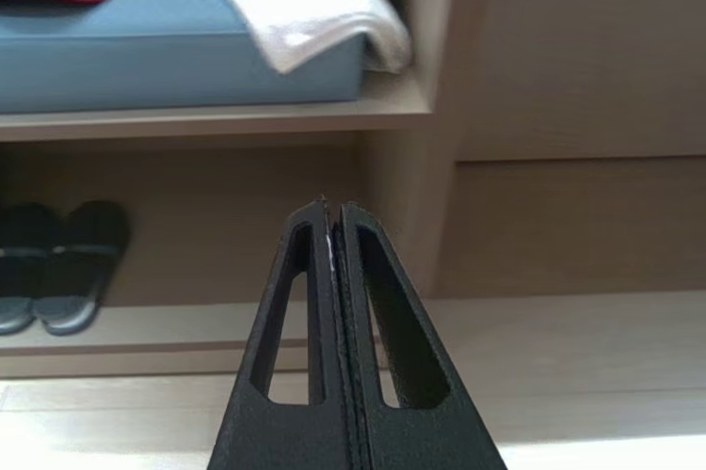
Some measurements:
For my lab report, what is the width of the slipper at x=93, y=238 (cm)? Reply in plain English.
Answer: I'd say 10.4 centimeters.
